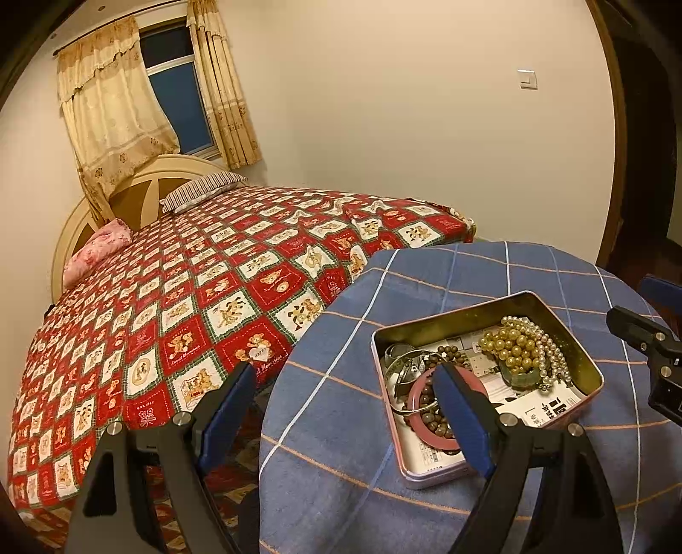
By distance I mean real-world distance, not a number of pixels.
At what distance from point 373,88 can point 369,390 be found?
5.868 feet

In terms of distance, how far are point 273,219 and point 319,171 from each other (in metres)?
1.67

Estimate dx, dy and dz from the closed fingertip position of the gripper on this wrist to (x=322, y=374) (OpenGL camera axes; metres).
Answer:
(-0.023, -0.052, -0.142)

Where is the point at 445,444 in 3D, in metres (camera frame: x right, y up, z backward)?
(0.083, -0.124, -0.179)

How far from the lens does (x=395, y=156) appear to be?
1.55 metres

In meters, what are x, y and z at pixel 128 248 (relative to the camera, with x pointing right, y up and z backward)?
(-1.297, 0.271, -1.162)

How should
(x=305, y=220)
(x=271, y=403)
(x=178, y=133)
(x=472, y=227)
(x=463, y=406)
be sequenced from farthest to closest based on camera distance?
(x=178, y=133) > (x=305, y=220) > (x=472, y=227) > (x=271, y=403) > (x=463, y=406)

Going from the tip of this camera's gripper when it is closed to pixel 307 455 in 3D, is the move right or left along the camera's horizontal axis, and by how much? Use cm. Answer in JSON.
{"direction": "left", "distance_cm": 3.2}

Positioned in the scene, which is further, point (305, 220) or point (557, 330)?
point (305, 220)

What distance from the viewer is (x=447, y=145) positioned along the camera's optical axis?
123.0cm

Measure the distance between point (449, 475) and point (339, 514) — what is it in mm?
88

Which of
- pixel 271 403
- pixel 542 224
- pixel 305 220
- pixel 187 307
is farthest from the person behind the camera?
pixel 542 224

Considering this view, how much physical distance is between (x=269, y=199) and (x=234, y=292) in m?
0.73

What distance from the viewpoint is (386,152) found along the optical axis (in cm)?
158.0

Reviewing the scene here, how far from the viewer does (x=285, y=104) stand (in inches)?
76.93

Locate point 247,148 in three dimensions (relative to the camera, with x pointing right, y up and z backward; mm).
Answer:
(-801, 1205, -1840)

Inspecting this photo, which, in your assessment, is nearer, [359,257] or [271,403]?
[271,403]

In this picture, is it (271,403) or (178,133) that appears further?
(178,133)

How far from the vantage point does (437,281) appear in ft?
1.18

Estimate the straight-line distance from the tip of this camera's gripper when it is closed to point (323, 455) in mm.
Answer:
126

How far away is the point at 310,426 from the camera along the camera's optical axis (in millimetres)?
222

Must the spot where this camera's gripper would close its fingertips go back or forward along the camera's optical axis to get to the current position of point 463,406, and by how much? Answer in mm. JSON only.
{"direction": "back", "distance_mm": 48}

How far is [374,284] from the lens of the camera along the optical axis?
367mm

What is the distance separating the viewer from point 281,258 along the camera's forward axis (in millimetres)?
501

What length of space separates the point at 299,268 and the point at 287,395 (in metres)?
0.25

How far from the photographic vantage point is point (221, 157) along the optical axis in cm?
178.0

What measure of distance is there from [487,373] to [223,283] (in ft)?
1.52
